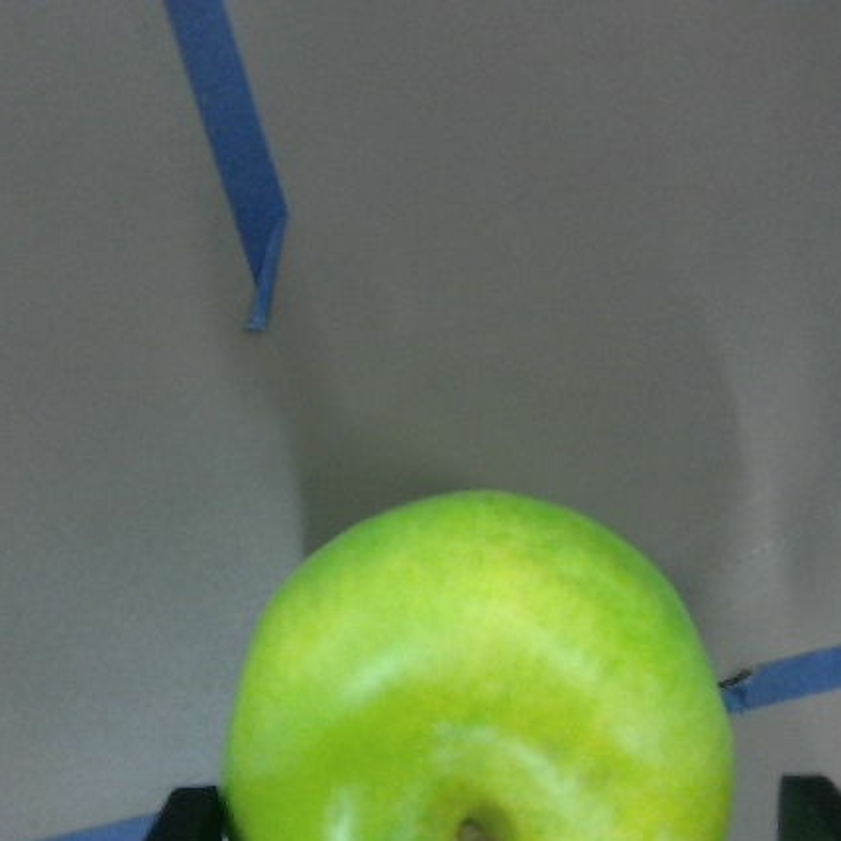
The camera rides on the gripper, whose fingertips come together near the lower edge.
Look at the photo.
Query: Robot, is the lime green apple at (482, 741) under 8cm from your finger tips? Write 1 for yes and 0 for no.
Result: 1
